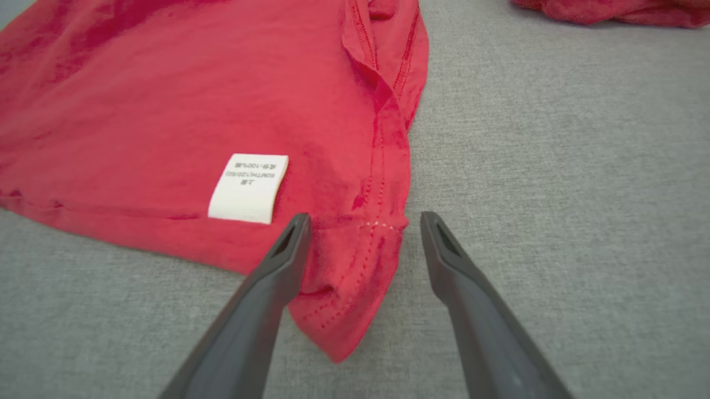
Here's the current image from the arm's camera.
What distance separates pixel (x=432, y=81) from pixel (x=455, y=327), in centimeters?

14.0cm

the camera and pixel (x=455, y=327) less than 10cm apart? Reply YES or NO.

YES

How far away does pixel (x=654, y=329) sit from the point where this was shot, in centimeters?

8.6cm

